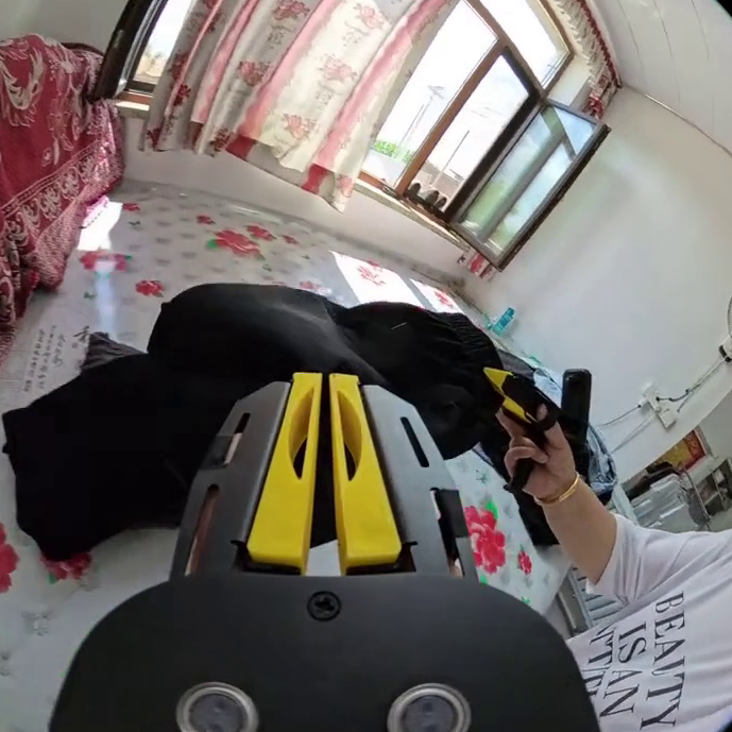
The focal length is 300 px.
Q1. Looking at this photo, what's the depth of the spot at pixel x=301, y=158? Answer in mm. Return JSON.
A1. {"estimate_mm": 1368}

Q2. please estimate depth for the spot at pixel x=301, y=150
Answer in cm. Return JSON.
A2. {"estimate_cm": 133.9}

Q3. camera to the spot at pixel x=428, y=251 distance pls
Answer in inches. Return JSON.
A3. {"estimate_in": 94.4}

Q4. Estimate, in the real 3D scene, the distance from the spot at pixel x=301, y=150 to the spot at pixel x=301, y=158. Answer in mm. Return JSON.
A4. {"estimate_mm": 48}

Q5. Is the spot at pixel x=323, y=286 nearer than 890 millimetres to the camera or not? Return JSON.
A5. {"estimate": false}

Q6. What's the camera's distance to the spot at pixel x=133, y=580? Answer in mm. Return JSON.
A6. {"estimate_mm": 299}

